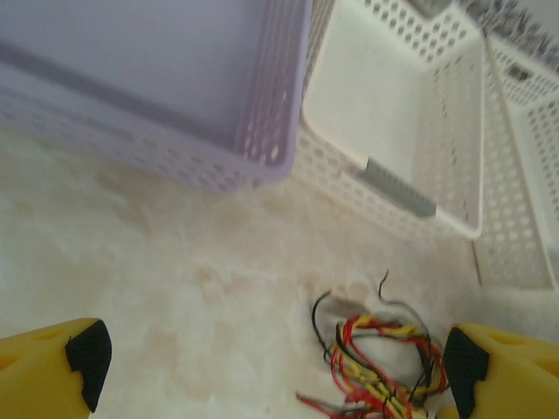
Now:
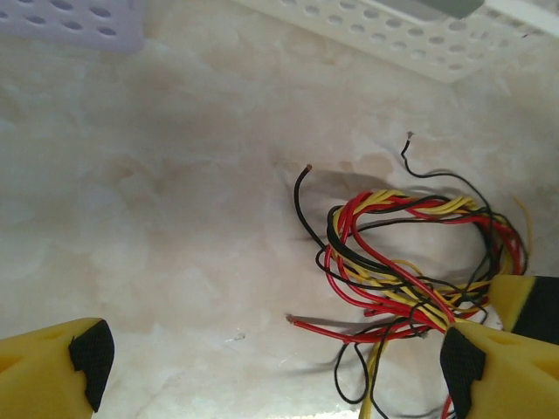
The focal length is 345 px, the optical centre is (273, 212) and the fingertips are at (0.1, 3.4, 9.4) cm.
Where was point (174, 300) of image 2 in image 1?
[226, 377]
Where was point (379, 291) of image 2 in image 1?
[362, 384]
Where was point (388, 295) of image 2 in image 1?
[367, 388]
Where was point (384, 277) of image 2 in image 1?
[369, 374]
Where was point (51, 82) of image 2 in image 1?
[170, 208]
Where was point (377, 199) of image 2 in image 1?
[364, 319]
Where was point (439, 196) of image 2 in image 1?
[397, 321]
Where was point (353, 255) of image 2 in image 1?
[349, 356]
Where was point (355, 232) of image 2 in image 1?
[349, 340]
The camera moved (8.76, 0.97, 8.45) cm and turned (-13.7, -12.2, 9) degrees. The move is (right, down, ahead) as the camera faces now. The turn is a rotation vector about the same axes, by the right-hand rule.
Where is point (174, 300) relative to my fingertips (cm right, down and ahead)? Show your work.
In image 1: (226, 377)
Lens distortion: small
Corrected for the turn = (226, 377) rotated by (13.7, 12.2, -9) degrees = (319, 284)
Shift in x = 319 - 174 = 145 px
Pixels from centre = 319 - 273 = 46 px
Depth = (focal length * move right - pixels from centre * move ahead) / shift = (345 * 8.76 - 46 * 8.45) / 145 = (3022.2 - 388.7) / 145 = 2633.5 / 145 = 18.2 cm
Right of the camera = (x - centre x) * depth / focal length = (174 - 273) * 18.2 / 345 = -5.2 cm
Down from the camera = (y - centre y) * depth / focal length = (300 - 212) * 18.2 / 345 = 4.6 cm
Offset = (right, down, depth) - fingertips = (-5.2, 4.6, 18.2) - (0.1, 3.4, 9.4) = (-5.3, 1.2, 8.8) cm
Is that point where the fingertips would close? no
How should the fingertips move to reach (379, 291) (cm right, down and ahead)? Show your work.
In image 1: (362, 384)
Lens distortion: small
Corrected for the turn = (362, 384) rotated by (13.7, 12.2, -9) degrees = (455, 279)
Shift in x = 455 - 379 = 76 px
Pixels from centre = 455 - 273 = 182 px
Depth = (focal length * move right - pixels from centre * move ahead) / shift = (345 * 8.76 - 182 * 8.45) / 76 = (3022.2 - 1537.9) / 76 = 1484.3 / 76 = 19.5 cm
Right of the camera = (x - centre x) * depth / focal length = (379 - 273) * 19.5 / 345 = 6.0 cm
Down from the camera = (y - centre y) * depth / focal length = (291 - 212) * 19.5 / 345 = 4.5 cm
Offset = (right, down, depth) - fingertips = (6.0, 4.5, 19.5) - (0.1, 3.4, 9.4) = (5.9, 1.1, 10.1) cm
Is that point where the fingertips would close? no
